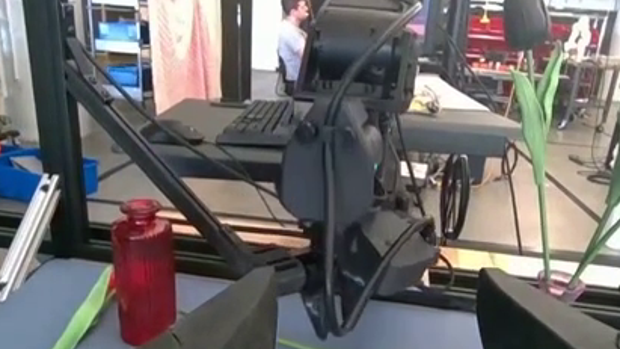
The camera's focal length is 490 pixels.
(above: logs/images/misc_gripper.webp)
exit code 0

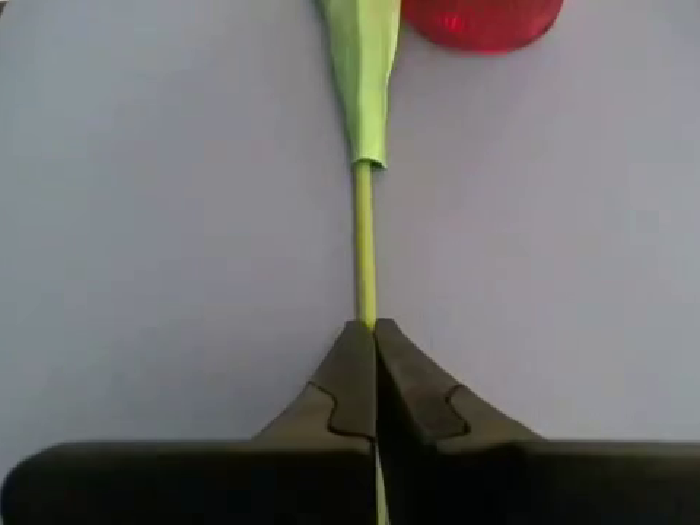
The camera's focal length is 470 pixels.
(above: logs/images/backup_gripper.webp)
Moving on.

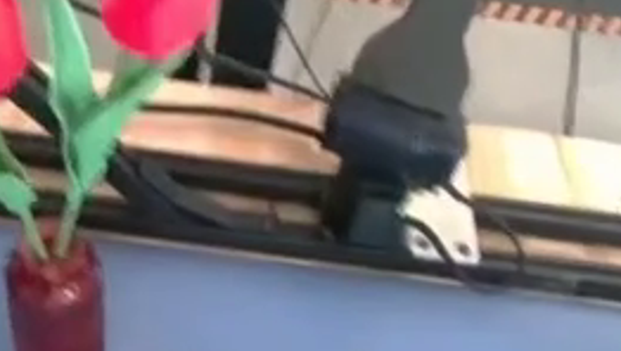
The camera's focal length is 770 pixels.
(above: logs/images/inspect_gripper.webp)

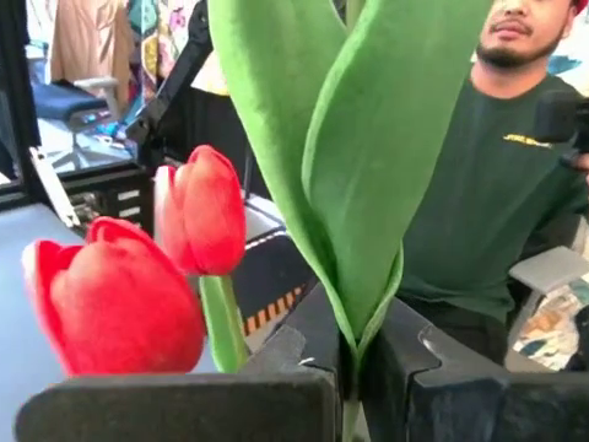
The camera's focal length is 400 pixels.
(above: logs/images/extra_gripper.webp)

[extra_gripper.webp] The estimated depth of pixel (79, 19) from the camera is 257 cm.
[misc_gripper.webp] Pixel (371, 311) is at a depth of 53 cm.
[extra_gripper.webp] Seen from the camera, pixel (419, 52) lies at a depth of 6 cm.
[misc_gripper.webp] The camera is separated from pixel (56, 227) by 60 cm.
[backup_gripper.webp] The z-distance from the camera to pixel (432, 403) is 7 cm.
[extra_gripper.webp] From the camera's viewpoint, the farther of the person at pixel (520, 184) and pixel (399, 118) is the person at pixel (520, 184).
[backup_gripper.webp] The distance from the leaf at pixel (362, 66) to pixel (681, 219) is 9 cm.
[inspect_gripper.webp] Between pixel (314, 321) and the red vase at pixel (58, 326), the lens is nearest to the red vase at pixel (58, 326).
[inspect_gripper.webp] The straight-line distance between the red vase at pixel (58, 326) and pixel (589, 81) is 219 cm.
